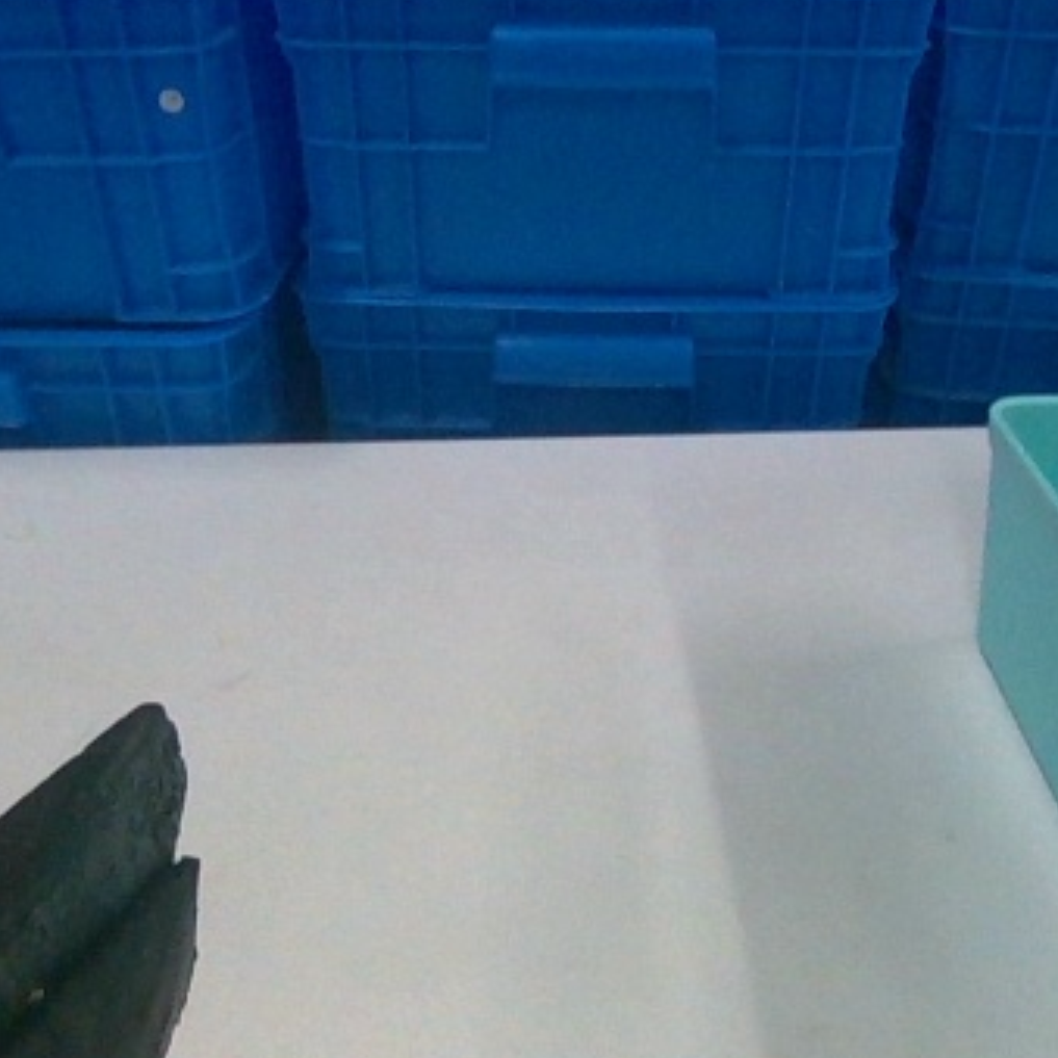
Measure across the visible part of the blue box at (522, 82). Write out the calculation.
Actual span ~ 29.1 cm
Edge pixels: (298, 82), (909, 82)
Span in pixels = 909 - 298 = 611 px
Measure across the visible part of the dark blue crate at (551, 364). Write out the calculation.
Actual span ~ 29.3 cm
Edge pixels: (322, 363), (868, 366)
Span in pixels = sqrt((868 - 322)**2 + (366 - 363)**2) = 546 px
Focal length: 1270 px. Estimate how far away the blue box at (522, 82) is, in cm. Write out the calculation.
Distance from the camera = focal length * actual span / span in pixels = 1270 * 29.1 / 611 = 60.5 cm
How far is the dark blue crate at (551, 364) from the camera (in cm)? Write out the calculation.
Distance from the camera = focal length * actual span / span in pixels = 1270 * 29.3 / 546 = 68.2 cm
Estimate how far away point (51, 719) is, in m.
0.46
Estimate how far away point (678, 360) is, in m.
0.66
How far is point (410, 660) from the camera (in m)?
0.49
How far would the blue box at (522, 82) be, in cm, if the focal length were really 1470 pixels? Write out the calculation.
Distance from the camera = focal length * actual span / span in pixels = 1470 * 29.1 / 611 = 70.0 cm
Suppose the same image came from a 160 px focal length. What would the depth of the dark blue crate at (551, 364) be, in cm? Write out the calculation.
Distance from the camera = focal length * actual span / span in pixels = 160 * 29.3 / 546 = 8.6 cm
